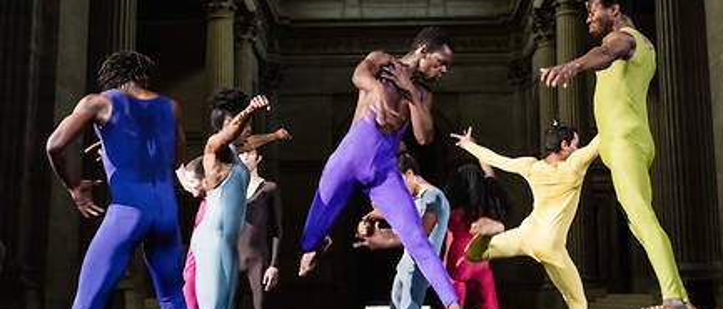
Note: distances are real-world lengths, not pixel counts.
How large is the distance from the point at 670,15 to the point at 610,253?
1176 cm

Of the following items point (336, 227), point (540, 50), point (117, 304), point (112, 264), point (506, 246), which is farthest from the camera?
point (336, 227)

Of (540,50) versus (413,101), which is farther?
(540,50)

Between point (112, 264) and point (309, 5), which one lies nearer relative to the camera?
point (112, 264)

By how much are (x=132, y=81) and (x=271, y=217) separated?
6.82 feet

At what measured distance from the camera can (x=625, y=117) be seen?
4954mm

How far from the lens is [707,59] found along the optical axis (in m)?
15.1

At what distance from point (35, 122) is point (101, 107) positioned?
829 centimetres

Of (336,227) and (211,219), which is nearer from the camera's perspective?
(211,219)

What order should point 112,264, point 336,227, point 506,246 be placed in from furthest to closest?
point 336,227 → point 506,246 → point 112,264

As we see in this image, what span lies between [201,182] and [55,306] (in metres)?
7.23

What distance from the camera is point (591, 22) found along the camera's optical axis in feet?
17.3

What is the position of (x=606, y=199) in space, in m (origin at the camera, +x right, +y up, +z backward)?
(7.08, -1.30, -25.30)

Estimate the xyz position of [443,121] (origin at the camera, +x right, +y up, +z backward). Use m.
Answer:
(2.90, 1.18, -31.22)

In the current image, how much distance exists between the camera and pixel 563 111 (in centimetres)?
2231

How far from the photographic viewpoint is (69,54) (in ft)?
41.4

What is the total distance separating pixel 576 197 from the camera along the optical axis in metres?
5.93

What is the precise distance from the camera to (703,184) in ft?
48.2

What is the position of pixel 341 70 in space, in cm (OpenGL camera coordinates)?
(-71, 300, -3174)

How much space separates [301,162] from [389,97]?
2618 centimetres

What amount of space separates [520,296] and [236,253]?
23958mm

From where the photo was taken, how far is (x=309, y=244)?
4998mm

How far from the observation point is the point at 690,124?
1471 centimetres
